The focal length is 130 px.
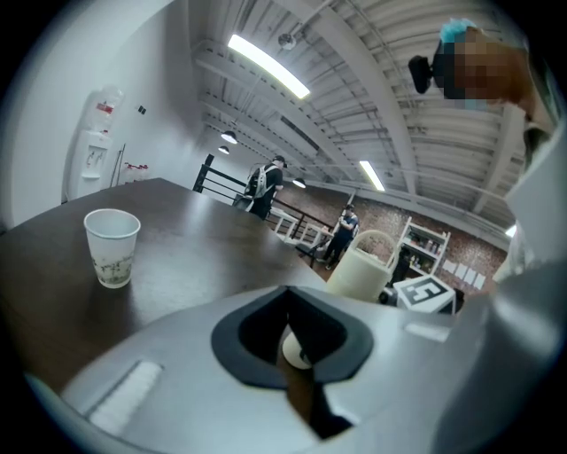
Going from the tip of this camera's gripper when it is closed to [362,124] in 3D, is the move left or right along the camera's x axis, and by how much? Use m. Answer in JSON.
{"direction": "right", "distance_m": 1.421}

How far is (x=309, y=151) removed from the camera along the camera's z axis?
11.394 ft

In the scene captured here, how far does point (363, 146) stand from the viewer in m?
2.511

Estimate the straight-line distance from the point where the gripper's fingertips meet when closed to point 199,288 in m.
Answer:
0.185

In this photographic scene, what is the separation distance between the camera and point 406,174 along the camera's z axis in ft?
6.645

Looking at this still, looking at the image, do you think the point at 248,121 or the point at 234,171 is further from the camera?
the point at 234,171

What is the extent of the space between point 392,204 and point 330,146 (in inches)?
93.36

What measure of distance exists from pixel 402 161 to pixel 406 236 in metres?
1.752

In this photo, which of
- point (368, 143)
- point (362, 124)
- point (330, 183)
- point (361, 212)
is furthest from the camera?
point (330, 183)

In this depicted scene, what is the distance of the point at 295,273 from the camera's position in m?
0.424

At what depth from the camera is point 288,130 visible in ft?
9.424

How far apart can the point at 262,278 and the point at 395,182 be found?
424.9 centimetres

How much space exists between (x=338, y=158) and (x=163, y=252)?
392.5 cm

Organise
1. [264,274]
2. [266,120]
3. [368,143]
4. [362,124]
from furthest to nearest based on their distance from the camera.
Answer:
1. [266,120]
2. [368,143]
3. [362,124]
4. [264,274]

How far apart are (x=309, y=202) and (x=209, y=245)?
532.5cm

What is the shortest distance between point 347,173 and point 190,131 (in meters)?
5.140

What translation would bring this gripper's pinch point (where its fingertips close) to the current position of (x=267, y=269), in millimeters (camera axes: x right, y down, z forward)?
(-57, 85, 267)

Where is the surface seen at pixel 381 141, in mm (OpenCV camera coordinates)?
(1889, -1581, 2037)

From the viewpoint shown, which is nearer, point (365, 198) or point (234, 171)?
point (365, 198)

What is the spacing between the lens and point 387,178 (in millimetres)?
3040

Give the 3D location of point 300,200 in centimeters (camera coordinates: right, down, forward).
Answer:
(69.7, -93.2, 573.6)

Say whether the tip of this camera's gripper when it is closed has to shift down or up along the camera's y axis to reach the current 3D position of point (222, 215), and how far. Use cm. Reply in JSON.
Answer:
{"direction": "up", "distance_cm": 9.2}

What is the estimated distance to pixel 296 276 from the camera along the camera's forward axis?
0.411 meters

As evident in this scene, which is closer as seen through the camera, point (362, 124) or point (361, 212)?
point (362, 124)

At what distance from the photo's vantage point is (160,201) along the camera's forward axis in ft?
1.332

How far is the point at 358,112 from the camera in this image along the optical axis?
1701 millimetres

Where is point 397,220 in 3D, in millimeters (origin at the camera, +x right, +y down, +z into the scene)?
(3054, -49, 2996)
